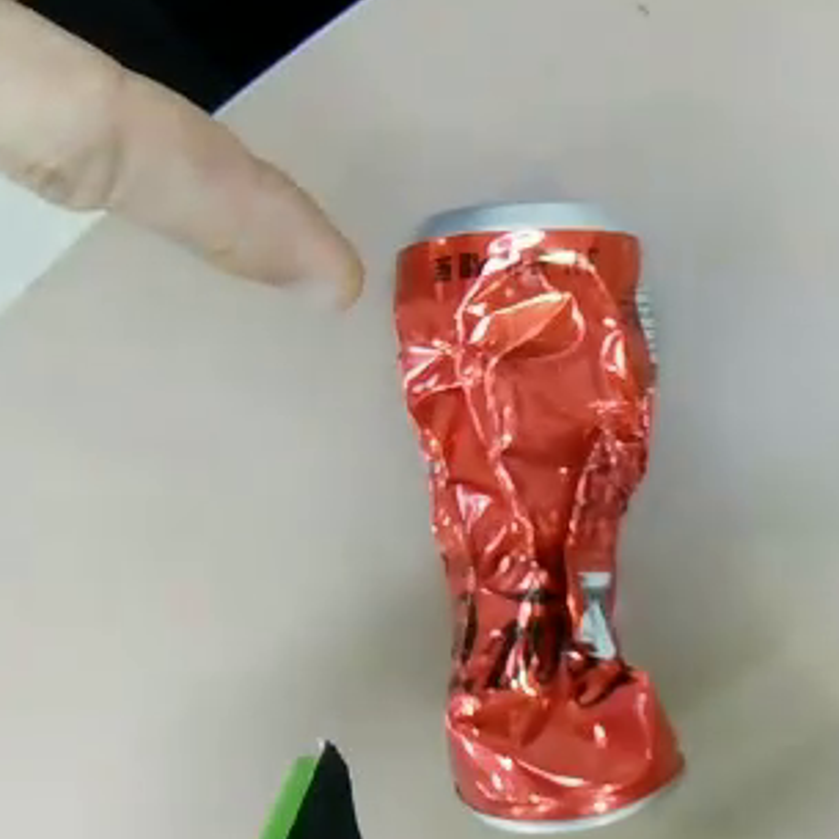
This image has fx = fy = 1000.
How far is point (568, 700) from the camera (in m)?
0.194
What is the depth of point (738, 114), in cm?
22.6
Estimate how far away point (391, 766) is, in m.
0.248
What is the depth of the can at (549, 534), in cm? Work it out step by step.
True size: about 12.2 cm
Endpoints: (508, 207), (586, 827)
Apparent size = sqrt((586 - 508)^2 + (827 - 207)^2) = 625 px
Distance from the camera = focal length * true size / apparent size = 1000 * 12.2 / 625 = 19.5 cm
